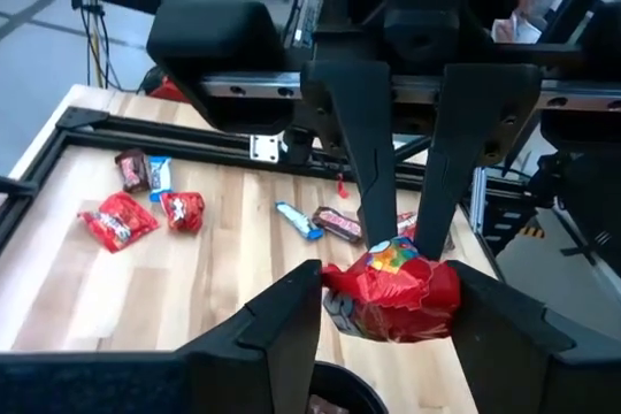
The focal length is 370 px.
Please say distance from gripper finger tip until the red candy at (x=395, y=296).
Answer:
About 1.4 cm
